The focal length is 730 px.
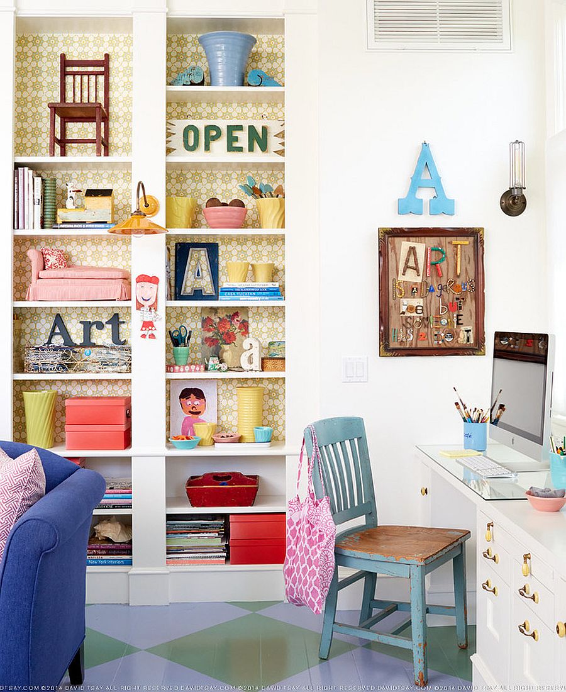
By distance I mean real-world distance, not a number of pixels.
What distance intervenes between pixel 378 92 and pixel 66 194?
1.60m

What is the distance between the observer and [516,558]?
2.01 m

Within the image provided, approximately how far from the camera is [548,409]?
7.75ft

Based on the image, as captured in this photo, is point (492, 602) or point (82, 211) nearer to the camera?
point (492, 602)

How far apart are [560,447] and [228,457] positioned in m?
1.92

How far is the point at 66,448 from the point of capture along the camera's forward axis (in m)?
3.44

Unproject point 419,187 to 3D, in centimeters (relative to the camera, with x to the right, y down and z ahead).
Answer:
(61, -71, 329)

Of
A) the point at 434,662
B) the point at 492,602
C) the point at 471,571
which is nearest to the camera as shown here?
the point at 492,602

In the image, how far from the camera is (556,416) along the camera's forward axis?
10.3ft

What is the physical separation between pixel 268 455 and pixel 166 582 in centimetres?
78

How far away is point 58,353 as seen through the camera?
3.53 meters

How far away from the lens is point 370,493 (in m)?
3.05

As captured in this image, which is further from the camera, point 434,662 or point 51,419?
point 51,419

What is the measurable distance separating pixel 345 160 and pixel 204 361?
1.21 meters

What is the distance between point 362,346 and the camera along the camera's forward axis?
3299 mm

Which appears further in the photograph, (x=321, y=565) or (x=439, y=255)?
(x=439, y=255)

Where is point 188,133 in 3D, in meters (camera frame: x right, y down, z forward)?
(-0.46, -1.05, 3.61)

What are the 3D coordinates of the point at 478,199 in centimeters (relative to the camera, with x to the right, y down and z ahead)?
(89, -67, 332)

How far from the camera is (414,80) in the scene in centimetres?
331

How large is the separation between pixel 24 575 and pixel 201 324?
1.94m

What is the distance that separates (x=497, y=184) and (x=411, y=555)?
1.74m

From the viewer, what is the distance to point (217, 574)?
134 inches

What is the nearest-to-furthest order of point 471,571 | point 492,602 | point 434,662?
point 492,602
point 434,662
point 471,571
